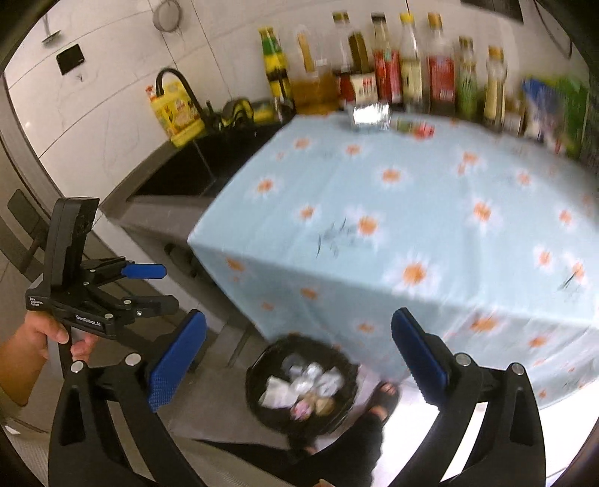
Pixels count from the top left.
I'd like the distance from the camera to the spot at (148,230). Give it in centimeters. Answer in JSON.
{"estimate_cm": 38.0}
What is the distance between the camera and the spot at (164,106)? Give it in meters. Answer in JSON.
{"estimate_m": 0.560}
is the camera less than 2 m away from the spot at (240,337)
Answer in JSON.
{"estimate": true}
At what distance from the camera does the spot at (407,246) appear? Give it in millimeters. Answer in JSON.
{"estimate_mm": 210}
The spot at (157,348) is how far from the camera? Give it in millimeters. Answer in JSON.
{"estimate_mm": 71}
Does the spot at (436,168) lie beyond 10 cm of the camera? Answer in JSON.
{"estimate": true}
